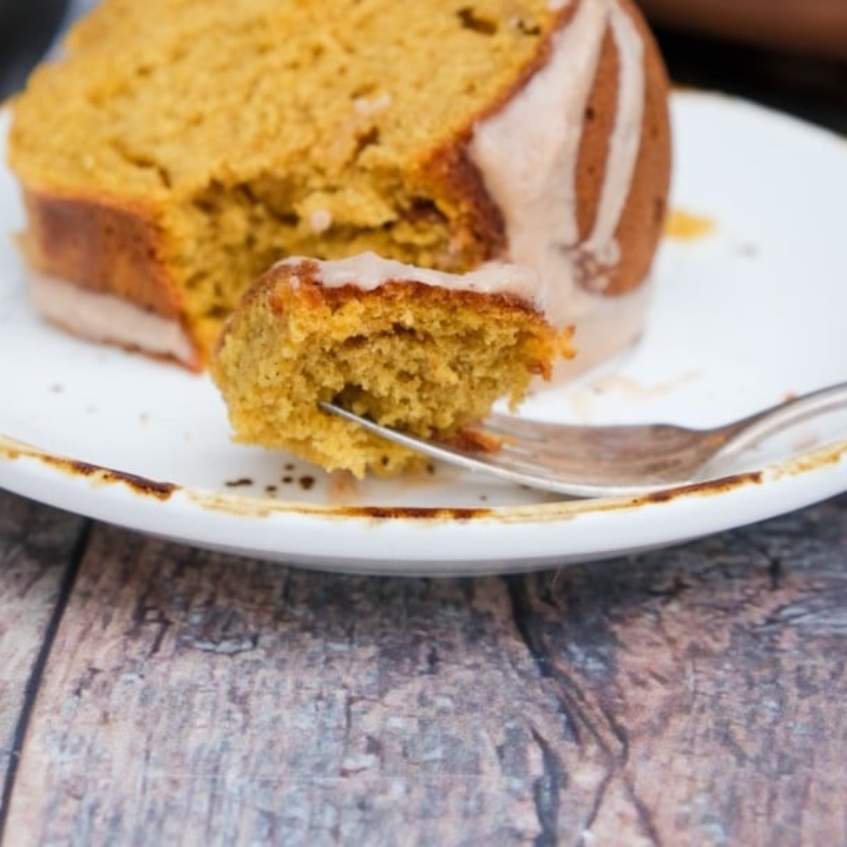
(1) Where along the depth axis is the bundt cake at (348, 112), counting from the camera? Use inches. A rough figure will do.
Solution: Approximately 16 inches.
(2) I want the one farther from the camera, the point at (699, 136) or the bite-size piece of cake at (378, 354).
Solution: The point at (699, 136), it's more distant.
(3) Say how far the bite-size piece of cake at (378, 354) is from the icing drip at (548, 173). Use inches. A rough figure will do.
Solution: Looks like 2 inches.
(4) How far apart, point to point, are the point at (165, 328) and the point at (676, 267)? Use inches. A rough figure will do.
Solution: About 3 inches.
